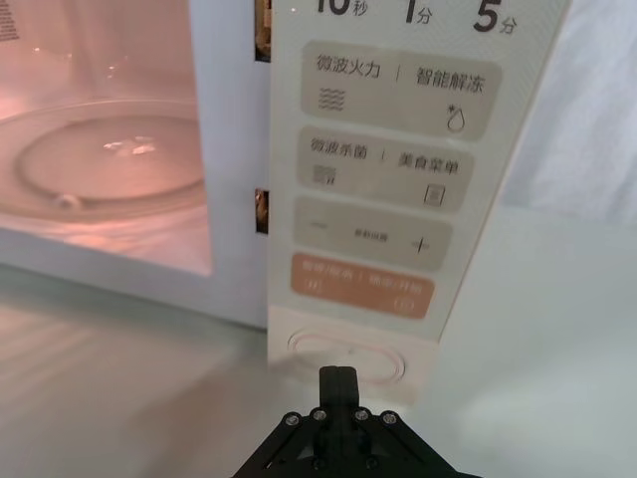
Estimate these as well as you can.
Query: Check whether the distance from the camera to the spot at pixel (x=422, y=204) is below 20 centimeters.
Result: Yes
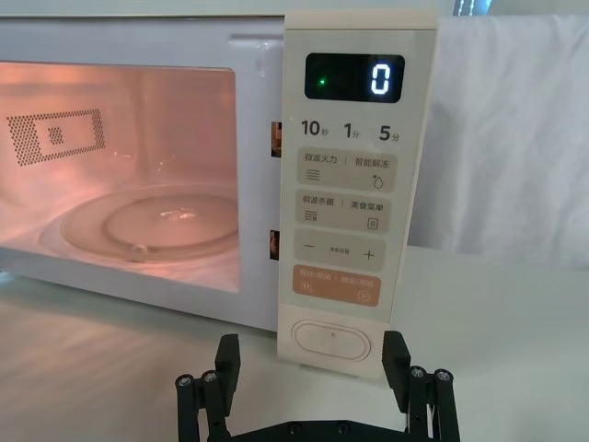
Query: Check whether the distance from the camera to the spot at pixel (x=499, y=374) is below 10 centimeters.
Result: No
